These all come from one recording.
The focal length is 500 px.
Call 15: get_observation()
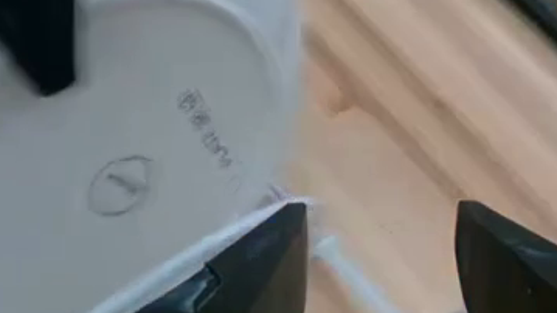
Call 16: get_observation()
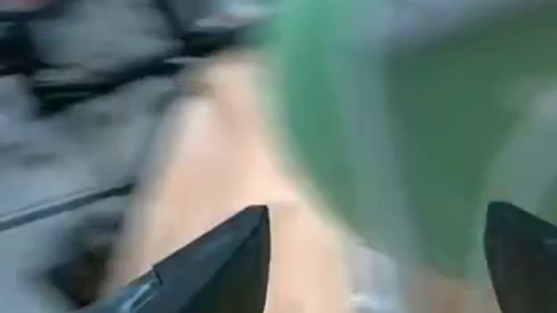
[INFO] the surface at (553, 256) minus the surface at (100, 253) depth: -34.0 centimeters
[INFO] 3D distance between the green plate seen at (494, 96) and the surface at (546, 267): 7.1 centimeters
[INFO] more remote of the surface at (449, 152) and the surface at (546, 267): The surface at (449, 152)
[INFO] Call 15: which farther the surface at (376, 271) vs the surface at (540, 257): The surface at (376, 271)
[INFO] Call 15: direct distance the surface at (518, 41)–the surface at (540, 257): 41.4 centimeters
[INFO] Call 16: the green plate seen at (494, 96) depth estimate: 13.8 centimeters
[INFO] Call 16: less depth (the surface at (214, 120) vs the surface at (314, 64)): The surface at (314, 64)
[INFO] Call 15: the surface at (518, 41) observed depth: 42.6 centimeters
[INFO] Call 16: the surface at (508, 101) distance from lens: 14.0 centimeters
